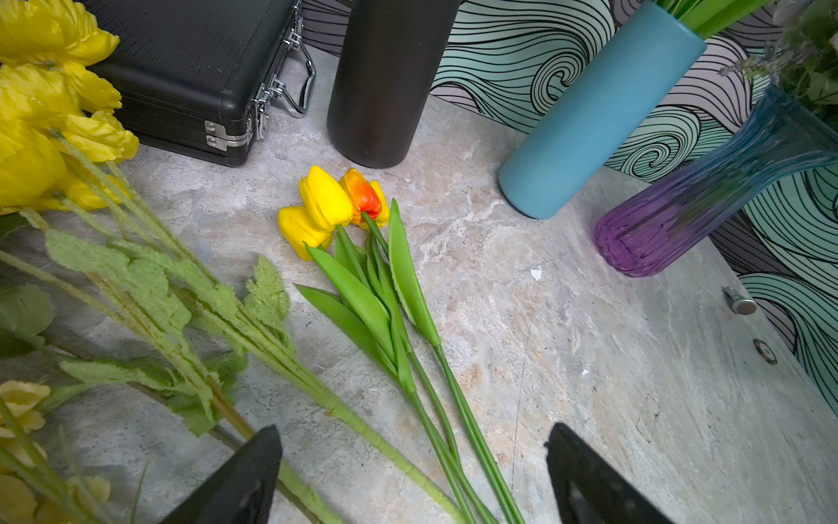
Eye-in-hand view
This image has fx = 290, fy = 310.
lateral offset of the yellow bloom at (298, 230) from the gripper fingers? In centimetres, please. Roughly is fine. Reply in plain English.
The left/right gap between the gripper fingers and the yellow bloom at (298, 230) measures 9 centimetres left.
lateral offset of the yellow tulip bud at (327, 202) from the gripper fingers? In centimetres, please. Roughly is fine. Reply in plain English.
The left/right gap between the gripper fingers and the yellow tulip bud at (327, 202) measures 6 centimetres left.
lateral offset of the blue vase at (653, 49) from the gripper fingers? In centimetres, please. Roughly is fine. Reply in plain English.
The left/right gap between the gripper fingers and the blue vase at (653, 49) measures 22 centimetres right.
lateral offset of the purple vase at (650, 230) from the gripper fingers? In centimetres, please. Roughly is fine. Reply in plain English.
The left/right gap between the gripper fingers and the purple vase at (650, 230) measures 32 centimetres right.
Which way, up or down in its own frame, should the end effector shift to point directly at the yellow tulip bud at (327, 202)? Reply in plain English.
To aim directly at the yellow tulip bud at (327, 202), the end effector must shift, in its own frame, up.
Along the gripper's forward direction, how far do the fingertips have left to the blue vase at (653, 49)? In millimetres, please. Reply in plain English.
Depth-wise, along the approach, the blue vase at (653, 49) lies in front of the fingers by 260 millimetres.
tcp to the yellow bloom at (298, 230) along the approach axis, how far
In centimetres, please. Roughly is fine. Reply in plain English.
The fingertips would come level with the yellow bloom at (298, 230) after a forward move of 16 centimetres.
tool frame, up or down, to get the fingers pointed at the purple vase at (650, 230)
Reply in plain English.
In the gripper's own frame, pointing straight at the purple vase at (650, 230) requires the gripper to move down.
